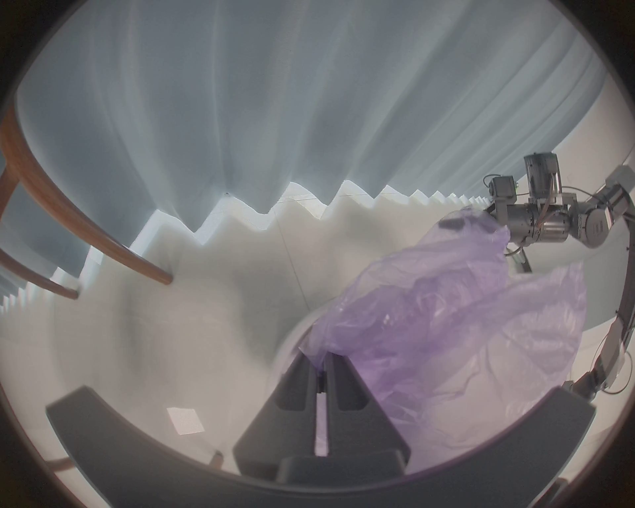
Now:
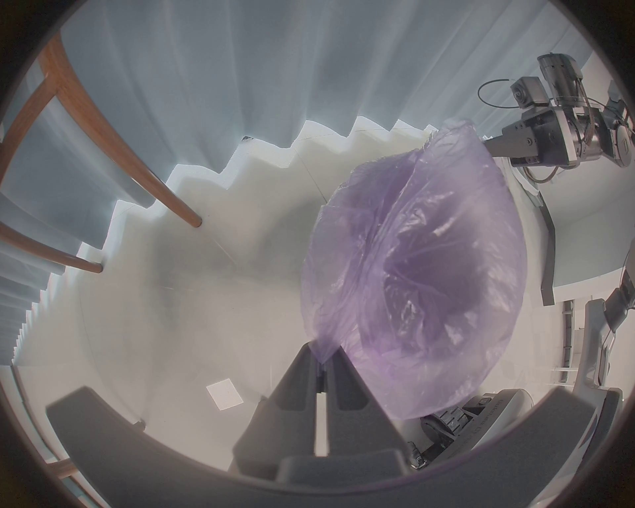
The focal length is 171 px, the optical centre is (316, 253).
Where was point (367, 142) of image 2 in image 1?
[350, 208]
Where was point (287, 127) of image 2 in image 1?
[266, 196]
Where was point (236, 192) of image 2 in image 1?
[209, 252]
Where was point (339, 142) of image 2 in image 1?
[320, 208]
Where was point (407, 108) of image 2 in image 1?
[398, 174]
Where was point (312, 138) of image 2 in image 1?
[295, 200]
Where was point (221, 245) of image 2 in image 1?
[187, 307]
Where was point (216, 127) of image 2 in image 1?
[193, 188]
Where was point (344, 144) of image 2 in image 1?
[325, 210]
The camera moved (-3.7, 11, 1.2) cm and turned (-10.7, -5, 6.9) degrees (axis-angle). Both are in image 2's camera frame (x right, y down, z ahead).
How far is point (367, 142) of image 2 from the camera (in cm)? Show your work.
Match in image 1: (350, 208)
Lens distortion: too large to triangulate
Estimated depth ≈ 52.4 cm
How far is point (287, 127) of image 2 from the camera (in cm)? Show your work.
Match in image 1: (266, 196)
Lens distortion: too large to triangulate
Estimated depth ≈ 35.0 cm
